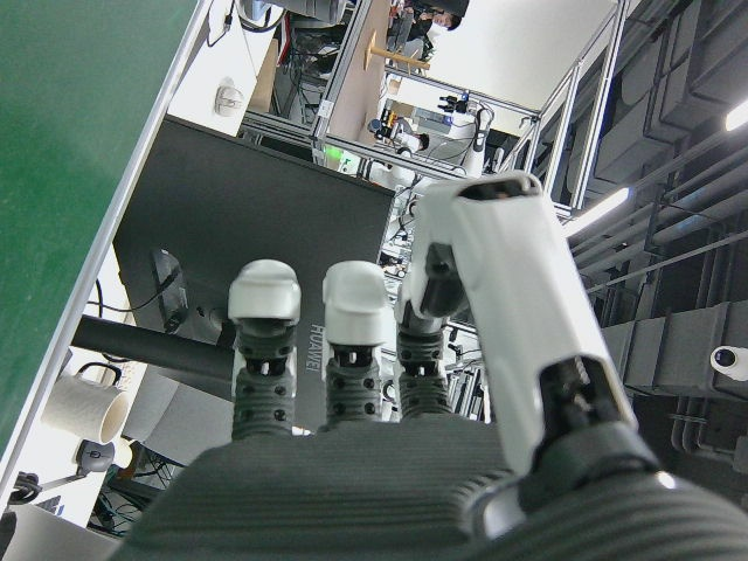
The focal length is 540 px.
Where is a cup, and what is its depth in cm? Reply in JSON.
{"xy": [89, 409], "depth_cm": 79.2}
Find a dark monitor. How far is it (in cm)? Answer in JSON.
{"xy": [219, 203], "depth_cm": 55.4}
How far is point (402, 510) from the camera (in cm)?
8.7
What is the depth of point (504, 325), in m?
0.095
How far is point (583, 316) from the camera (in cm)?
9.4
